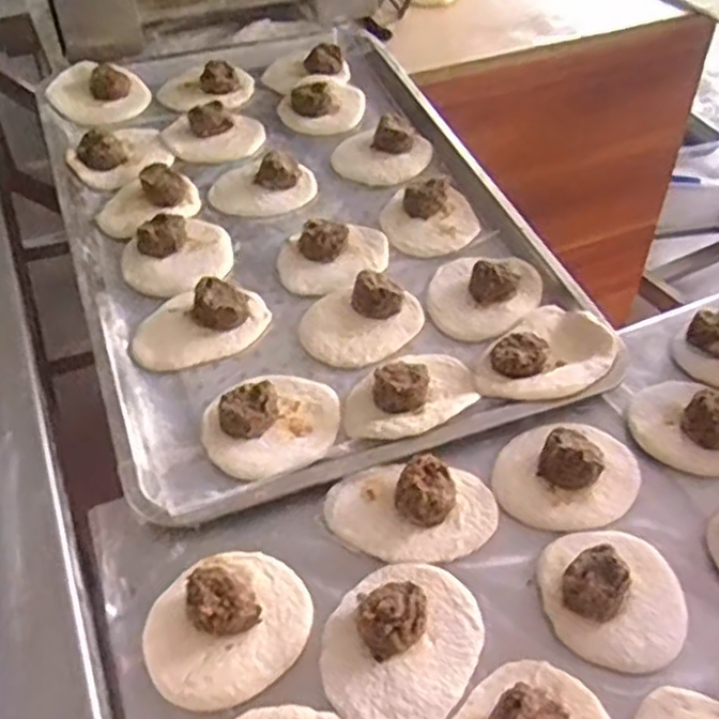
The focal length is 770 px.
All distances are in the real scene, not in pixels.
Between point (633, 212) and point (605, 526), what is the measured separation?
872mm

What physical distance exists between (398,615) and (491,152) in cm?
83.4

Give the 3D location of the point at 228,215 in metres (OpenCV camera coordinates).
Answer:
(-0.124, -0.136, 0.724)

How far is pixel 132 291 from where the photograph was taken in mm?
650

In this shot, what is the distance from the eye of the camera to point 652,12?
113.0 cm

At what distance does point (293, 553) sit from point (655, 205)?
1004mm

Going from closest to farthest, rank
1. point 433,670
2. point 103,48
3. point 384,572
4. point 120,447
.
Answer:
point 433,670 < point 384,572 < point 120,447 < point 103,48

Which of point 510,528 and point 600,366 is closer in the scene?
point 510,528

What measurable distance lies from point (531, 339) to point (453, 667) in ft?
0.851

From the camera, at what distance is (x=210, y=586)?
0.447 m

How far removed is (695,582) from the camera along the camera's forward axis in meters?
0.483

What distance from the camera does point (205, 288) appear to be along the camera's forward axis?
0.619m

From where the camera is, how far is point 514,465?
53.8cm

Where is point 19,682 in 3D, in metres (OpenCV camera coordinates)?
(-0.175, 0.166, 0.394)

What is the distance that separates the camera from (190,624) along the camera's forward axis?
0.451 meters

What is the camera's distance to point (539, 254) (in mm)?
677

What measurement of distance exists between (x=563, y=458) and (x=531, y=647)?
126 millimetres

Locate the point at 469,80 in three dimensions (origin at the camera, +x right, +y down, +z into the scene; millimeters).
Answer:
(145, -368, 1013)

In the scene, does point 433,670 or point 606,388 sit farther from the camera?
point 606,388

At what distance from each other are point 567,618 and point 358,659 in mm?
127

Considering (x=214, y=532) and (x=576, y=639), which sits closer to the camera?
(x=576, y=639)

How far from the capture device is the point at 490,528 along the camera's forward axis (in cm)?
50.2

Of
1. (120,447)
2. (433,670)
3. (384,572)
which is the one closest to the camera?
(433,670)
